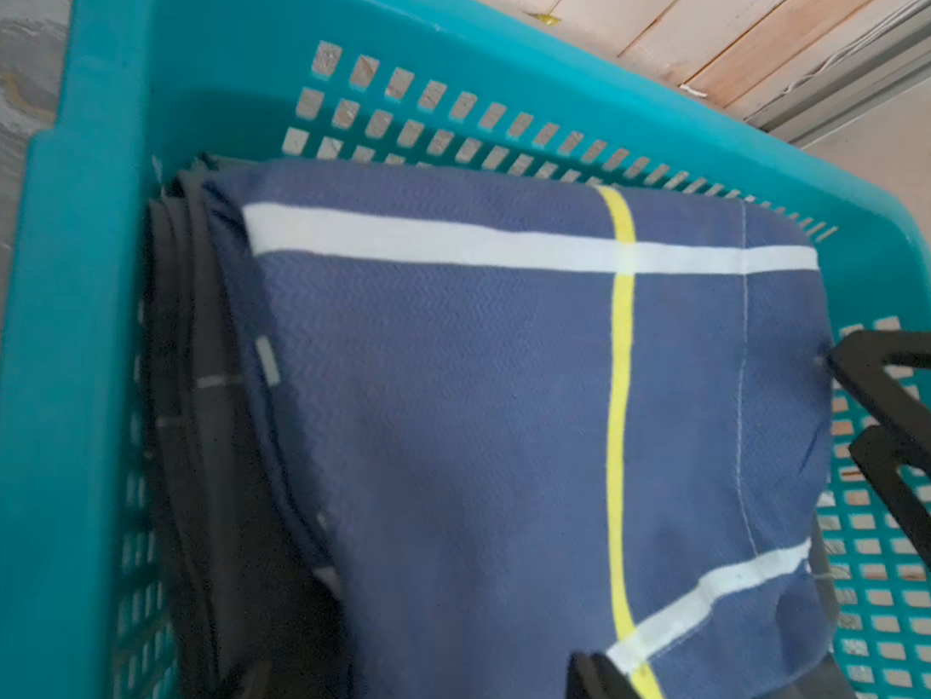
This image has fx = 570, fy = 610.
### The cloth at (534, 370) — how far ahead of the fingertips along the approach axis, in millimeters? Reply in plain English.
The gripper's remaining advance to be level with the cloth at (534, 370) is 60 mm.

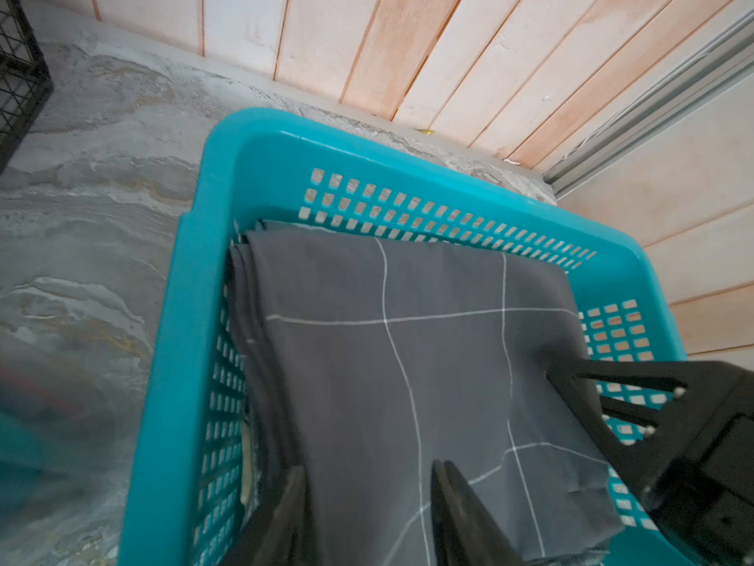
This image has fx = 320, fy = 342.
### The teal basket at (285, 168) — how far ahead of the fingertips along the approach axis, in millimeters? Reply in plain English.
The gripper's remaining advance to be level with the teal basket at (285, 168) is 113 mm.

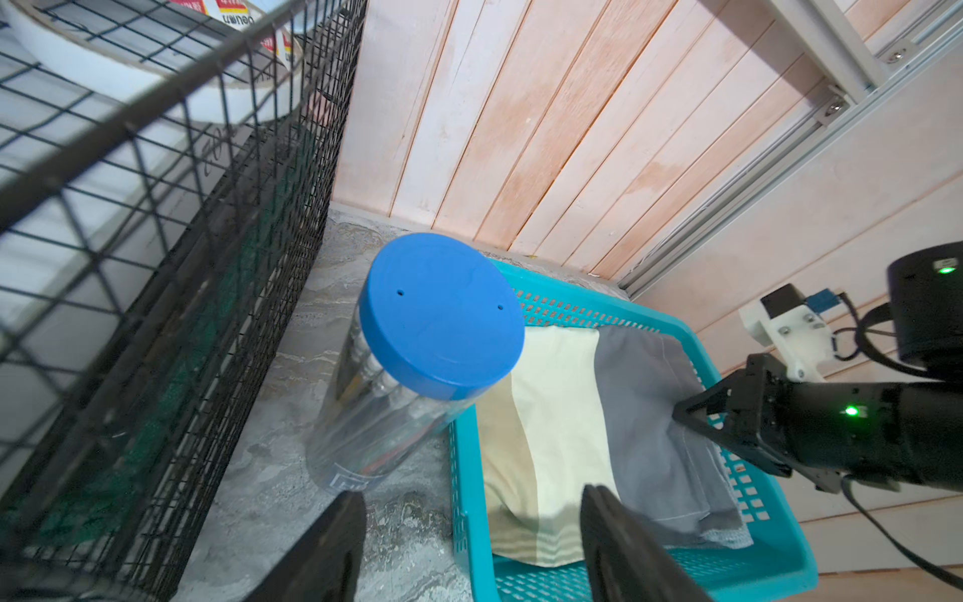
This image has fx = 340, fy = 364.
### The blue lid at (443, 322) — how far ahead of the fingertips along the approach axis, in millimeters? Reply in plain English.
The gripper's remaining advance to be level with the blue lid at (443, 322) is 49 mm.

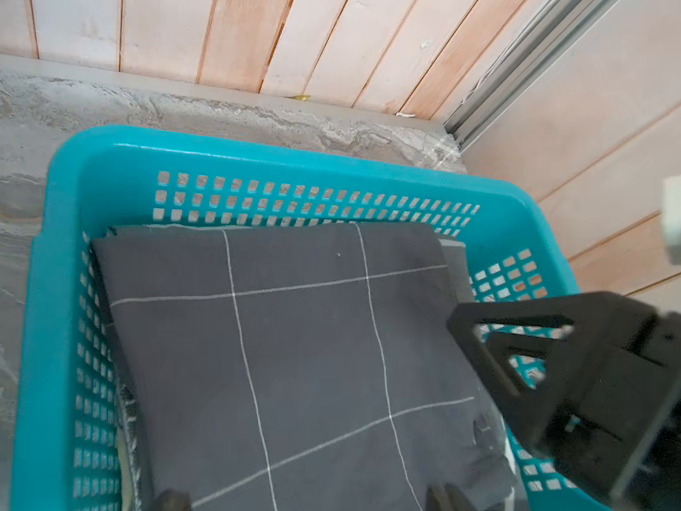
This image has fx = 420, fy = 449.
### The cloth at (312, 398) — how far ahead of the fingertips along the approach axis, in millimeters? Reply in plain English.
The gripper's remaining advance to be level with the cloth at (312, 398) is 108 mm.

